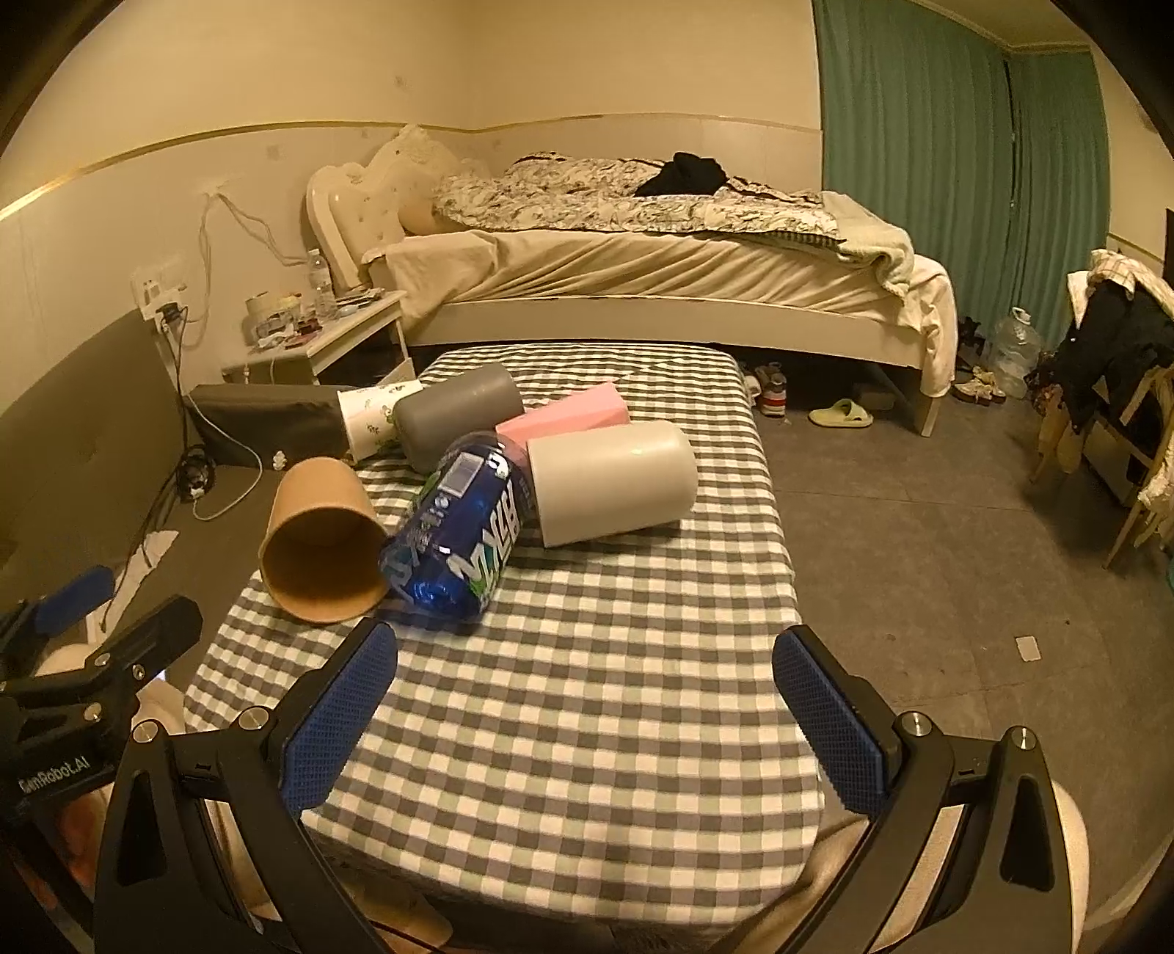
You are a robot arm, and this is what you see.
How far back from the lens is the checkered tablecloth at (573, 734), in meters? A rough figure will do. 0.20 m.
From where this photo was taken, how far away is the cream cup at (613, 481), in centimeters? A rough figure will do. 27 cm.
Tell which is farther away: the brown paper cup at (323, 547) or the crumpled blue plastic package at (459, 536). The brown paper cup.
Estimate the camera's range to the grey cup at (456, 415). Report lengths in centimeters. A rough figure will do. 35 cm.
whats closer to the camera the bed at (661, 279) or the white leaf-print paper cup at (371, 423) The white leaf-print paper cup.
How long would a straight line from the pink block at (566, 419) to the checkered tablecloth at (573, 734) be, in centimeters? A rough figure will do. 21 cm.
